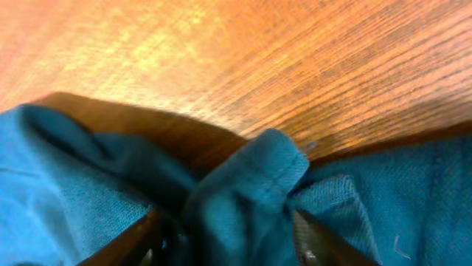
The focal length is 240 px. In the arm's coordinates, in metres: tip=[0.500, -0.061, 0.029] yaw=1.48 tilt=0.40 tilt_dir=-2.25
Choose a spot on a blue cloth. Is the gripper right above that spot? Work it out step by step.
Blue cloth: pixel (85, 179)
Spot straight below the gripper: (243, 205)
Gap right in the picture: about -0.087 m
Gap up in the picture: about 0.001 m
Picture right, in the arm's axes = (cos(yaw), sin(yaw)) = (cos(1.48), sin(1.48)) = (0.091, 0.996)
Picture up, in the arm's axes = (-sin(yaw), cos(yaw)) = (-0.996, 0.091)
Move = gap right * picture right + gap up * picture up = -0.087 * (0.091, 0.996) + 0.001 * (-0.996, 0.091) = (-0.009, -0.087) m
Goal = tip + move = (0.500, -0.061) + (-0.009, -0.087) = (0.491, -0.148) m
Distance to move = sqrt((-0.009)^2 + (-0.087)^2) = 0.087 m
Lined up (within 0.02 m)? 0.087 >= 0.02, so no
